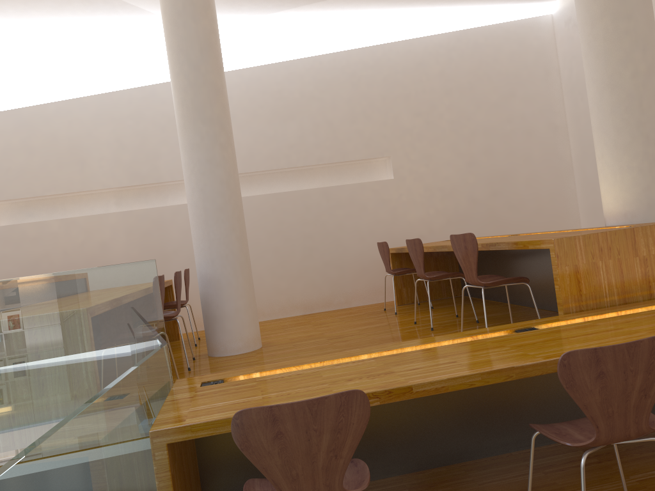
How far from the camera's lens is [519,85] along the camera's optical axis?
22.1 feet

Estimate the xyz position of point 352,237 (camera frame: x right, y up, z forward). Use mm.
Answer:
(278, 90, 6399)

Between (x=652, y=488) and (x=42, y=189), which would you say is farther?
(x=42, y=189)

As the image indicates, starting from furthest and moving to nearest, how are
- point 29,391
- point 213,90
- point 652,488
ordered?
point 213,90
point 29,391
point 652,488

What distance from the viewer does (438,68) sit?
21.6 feet

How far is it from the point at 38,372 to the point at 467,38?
5935 mm

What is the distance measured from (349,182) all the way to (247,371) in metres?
4.38

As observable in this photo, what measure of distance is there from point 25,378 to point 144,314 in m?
0.54

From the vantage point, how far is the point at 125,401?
181cm

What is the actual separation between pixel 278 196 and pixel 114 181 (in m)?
1.74

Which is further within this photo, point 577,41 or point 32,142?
point 577,41

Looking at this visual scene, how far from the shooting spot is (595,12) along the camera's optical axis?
350 cm

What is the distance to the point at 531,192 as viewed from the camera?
6.75 m

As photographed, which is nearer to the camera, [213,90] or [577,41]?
[213,90]

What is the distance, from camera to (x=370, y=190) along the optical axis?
6443 mm

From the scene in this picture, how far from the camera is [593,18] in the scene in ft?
11.5

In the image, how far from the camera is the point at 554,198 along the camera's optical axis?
6.79 m

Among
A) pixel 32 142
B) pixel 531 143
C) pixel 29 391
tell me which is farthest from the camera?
pixel 531 143

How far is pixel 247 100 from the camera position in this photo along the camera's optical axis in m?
6.25

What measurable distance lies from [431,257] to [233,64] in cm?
308

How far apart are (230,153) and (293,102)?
2.14 m

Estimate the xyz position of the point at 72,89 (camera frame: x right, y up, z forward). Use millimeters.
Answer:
(-2736, 1679, 6089)

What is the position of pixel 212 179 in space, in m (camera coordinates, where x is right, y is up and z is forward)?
(-0.87, 0.50, 4.31)
